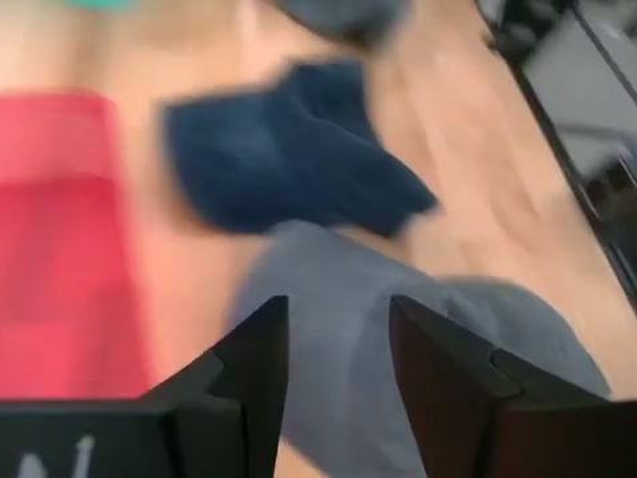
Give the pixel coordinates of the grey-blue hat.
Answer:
(385, 331)

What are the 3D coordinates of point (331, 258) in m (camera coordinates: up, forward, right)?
(-0.013, 0.280, 0.008)

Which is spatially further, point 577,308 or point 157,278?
point 577,308

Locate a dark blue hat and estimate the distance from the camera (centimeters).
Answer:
(292, 152), 30.8 centimeters

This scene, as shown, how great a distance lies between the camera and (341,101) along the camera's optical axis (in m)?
0.389

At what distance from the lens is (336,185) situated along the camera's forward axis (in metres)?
0.321

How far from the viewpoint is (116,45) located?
1.249 feet

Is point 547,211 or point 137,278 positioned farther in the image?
point 547,211

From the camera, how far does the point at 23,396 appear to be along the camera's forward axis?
0.220m

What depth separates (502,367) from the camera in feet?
0.224

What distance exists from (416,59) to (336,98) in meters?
0.167

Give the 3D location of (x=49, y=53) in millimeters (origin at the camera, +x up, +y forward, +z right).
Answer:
(158, 357, -230)

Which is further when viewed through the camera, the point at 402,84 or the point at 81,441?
the point at 402,84

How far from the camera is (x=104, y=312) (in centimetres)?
25.5

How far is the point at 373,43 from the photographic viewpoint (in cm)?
47.9

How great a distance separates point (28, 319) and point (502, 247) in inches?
13.93

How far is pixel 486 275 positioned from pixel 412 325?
0.949ft

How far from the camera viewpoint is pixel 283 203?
1.029ft

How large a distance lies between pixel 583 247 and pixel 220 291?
0.329 m
